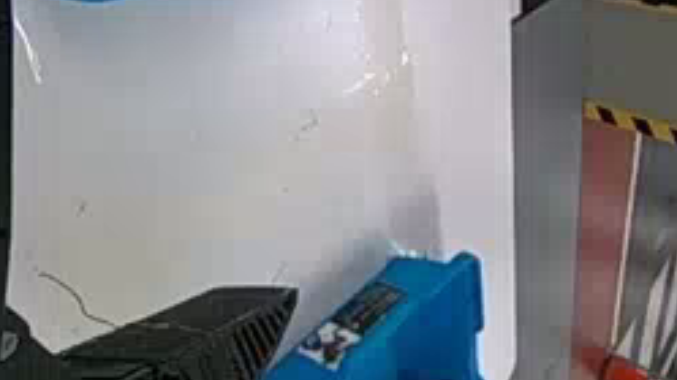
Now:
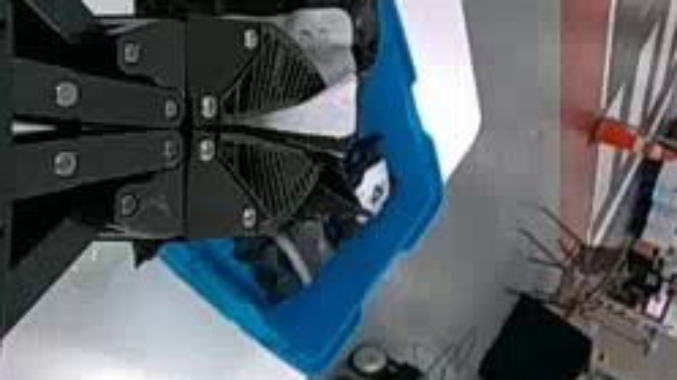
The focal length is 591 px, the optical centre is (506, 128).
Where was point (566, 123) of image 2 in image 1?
[576, 359]
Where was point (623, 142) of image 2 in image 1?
out of view
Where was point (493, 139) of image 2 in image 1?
hidden
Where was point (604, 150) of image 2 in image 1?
out of view
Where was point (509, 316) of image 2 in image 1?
out of view
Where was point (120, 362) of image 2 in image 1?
out of view
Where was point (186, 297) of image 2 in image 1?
out of view
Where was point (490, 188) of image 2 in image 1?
out of view
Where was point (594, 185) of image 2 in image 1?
out of view
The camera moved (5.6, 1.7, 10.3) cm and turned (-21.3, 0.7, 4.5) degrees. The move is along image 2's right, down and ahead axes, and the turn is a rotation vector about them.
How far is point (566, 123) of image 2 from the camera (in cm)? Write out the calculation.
Same point in image 1: (576, 359)
Lens distortion: small
With the camera's turn undone = (576, 359) rotated by (21.3, -0.7, -4.5) degrees = (573, 123)
Shift in x = 573 − 566 = 7 px, too small to triangulate
Depth by eye ≈ 443.4 cm
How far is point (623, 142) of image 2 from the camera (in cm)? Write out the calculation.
Same point in image 1: out of view, so can't triangulate
Depth by eye ≈ 507.2 cm
